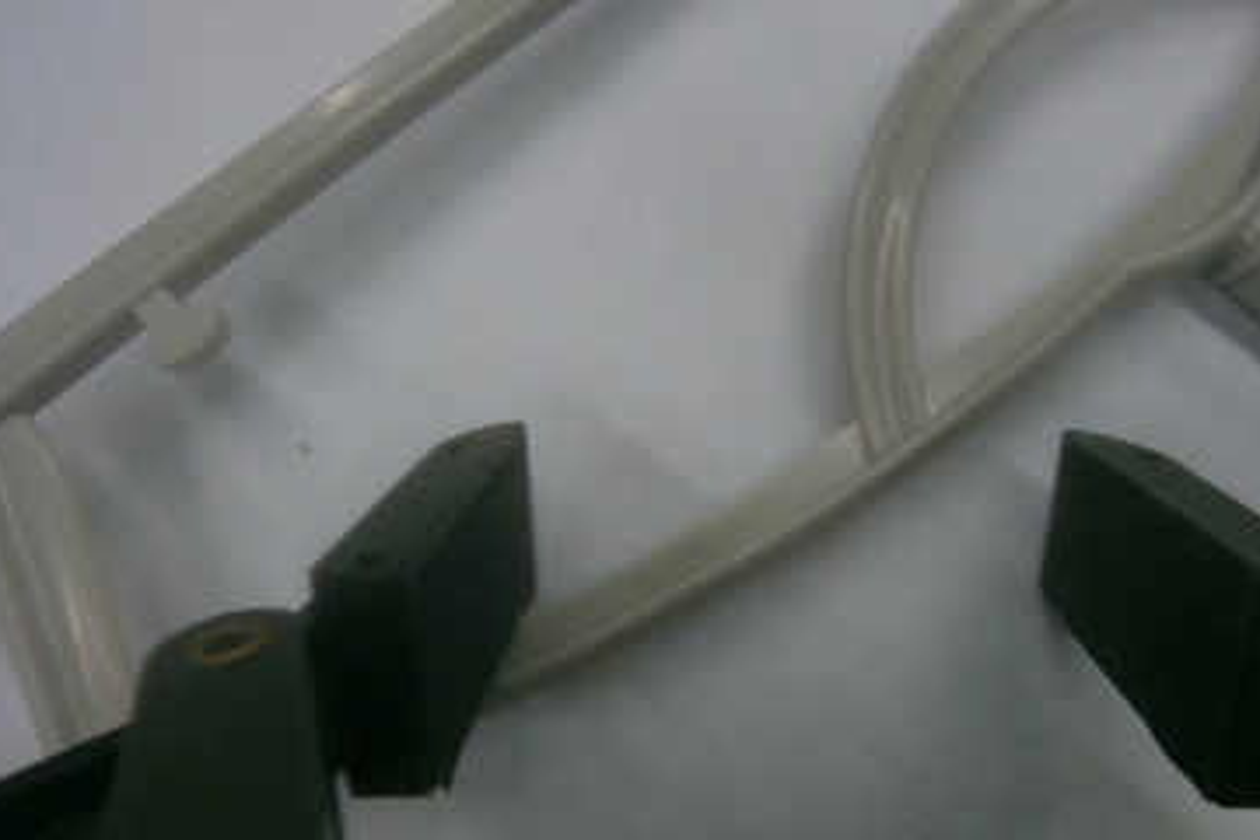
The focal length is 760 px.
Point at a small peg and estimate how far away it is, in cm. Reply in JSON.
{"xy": [176, 327], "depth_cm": 10.8}
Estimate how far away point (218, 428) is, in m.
0.114
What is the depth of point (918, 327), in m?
0.114
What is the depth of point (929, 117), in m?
0.117
